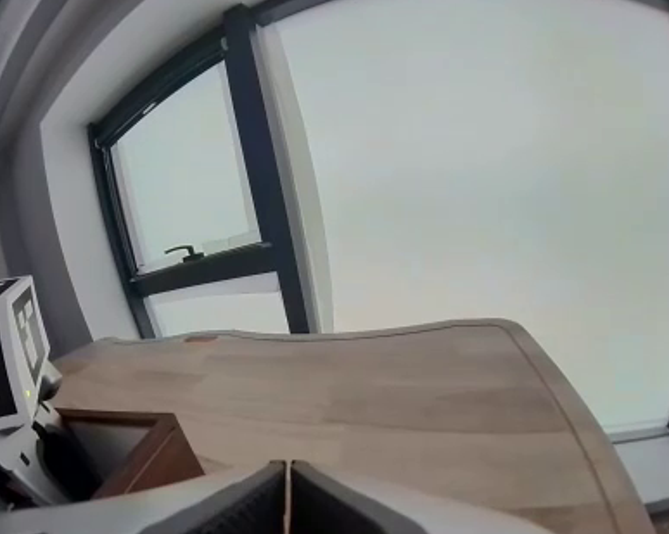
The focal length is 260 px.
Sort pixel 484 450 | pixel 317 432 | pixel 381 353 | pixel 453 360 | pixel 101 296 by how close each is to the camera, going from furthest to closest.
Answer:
pixel 101 296 → pixel 381 353 → pixel 453 360 → pixel 317 432 → pixel 484 450

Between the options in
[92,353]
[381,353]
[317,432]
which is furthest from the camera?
[92,353]

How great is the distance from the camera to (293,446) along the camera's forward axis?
0.682 feet

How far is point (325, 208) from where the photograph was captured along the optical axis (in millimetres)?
900

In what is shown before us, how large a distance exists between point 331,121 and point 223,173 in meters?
0.433

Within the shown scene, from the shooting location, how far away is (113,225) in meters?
1.060

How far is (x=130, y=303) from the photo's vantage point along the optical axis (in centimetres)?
109.8

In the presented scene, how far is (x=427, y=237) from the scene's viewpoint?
2.731 ft

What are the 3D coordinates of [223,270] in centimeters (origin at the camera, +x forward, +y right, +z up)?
(97.1, -42.9, -0.1)

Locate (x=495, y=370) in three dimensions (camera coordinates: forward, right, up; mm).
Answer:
(295, 209, -119)

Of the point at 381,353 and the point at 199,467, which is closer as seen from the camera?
the point at 199,467

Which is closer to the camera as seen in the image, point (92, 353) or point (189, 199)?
point (92, 353)

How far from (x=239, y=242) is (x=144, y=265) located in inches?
24.55

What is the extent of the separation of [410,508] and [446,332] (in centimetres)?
41.8

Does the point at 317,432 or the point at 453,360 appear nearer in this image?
the point at 317,432

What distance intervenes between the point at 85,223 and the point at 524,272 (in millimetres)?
1787

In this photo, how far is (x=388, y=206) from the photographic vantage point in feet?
2.781

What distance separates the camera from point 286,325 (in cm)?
96.4

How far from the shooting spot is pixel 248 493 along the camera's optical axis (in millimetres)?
59

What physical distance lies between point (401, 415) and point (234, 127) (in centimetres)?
102.7

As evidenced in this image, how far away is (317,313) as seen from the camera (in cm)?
91.9

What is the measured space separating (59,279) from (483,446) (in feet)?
5.271

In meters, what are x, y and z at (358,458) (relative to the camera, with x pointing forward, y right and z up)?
(0.188, 0.027, -0.163)
